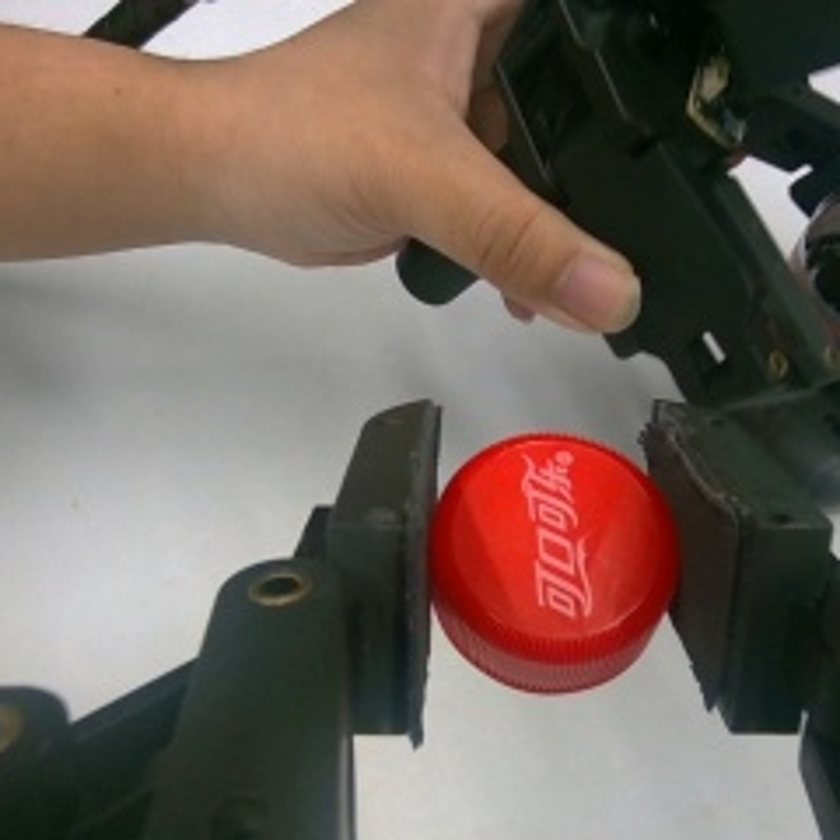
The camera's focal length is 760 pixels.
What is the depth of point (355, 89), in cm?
16.1
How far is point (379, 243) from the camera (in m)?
0.185
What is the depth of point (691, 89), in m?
0.143
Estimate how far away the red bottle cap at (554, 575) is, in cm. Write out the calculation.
True size: about 2.8 cm
Opposite edges: (554, 435), (554, 691)
Size in the image = 691 - 435 = 256 px
Distance = focal length * true size / size in the image = 760 * 2.8 / 256 = 8.3 cm
